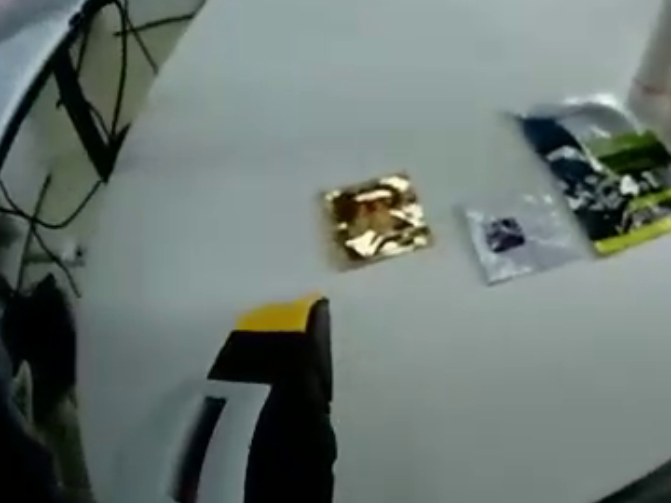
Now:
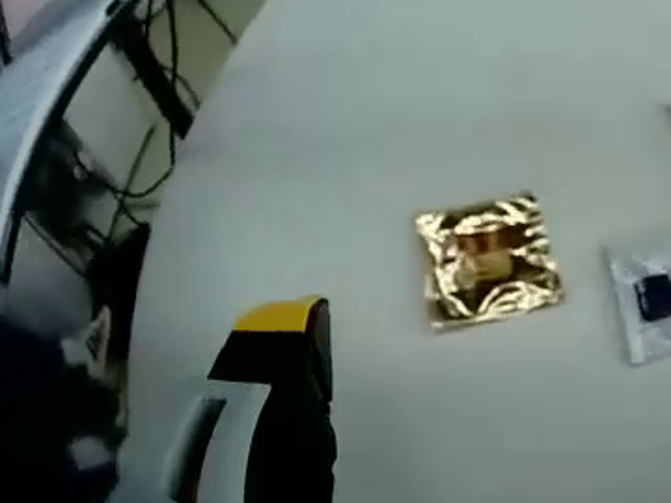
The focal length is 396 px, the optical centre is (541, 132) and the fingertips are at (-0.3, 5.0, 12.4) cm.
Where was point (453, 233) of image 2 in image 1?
[348, 202]
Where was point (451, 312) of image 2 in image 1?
[349, 255]
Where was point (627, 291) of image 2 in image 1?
[480, 235]
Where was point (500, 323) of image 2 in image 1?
[386, 261]
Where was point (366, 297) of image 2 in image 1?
[281, 255]
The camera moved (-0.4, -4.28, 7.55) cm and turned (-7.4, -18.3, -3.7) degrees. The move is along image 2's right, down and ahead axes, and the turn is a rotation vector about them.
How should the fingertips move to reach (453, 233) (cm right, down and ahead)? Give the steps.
In image 1: (348, 202)
Lens distortion: significant, but it mostly cancels in the depth
With the camera's turn undone = (348, 202) rotated by (7.4, 18.3, 3.7) degrees = (487, 138)
Shift in y = 138 − 233 = -95 px
Pixels from centre = 138 − 132 = 6 px
Depth = (focal length × move down − pixels from centre × move ahead) / shift = (396 × (-4.28) − 6 × 7.55) / (-95) = (-1694.88 − 45.3) / (-95) = -1740.18 / (-95) = 18.3 cm
Right of the camera ≈ -4.3 cm
Down from the camera ≈ 4.9 cm
Offset = (right, down, depth) − fingertips = (-4.3, 4.9, 18.3) − (-0.3, 5.0, 12.4) = (-4.0, -0.1, 5.9) cm
Would the fingertips close on that exact spot? no
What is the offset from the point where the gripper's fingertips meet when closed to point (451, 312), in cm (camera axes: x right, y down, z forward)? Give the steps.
In image 1: (349, 255)
Lens distortion: significant, but it mostly cancels in the depth
With the camera's turn undone = (349, 255) rotated by (7.4, 18.3, 3.7) degrees = (487, 185)
Shift in y = 185 − 312 = -127 px
Pixels from centre = 185 − 132 = 53 px
Depth = (focal length × move down − pixels from centre × move ahead) / shift = (396 × (-4.28) − 53 × 7.55) / (-127) = (-1694.88 − 400.15) / (-127) = -2095.03 / (-127) = 16.5 cm
Right of the camera ≈ -4.1 cm
Down from the camera ≈ 8.2 cm
Offset = (right, down, depth) − fingertips = (-4.1, 8.2, 16.5) − (-0.3, 5.0, 12.4) = (-3.8, 3.2, 4.1) cm
Would the fingertips close on that exact spot? no
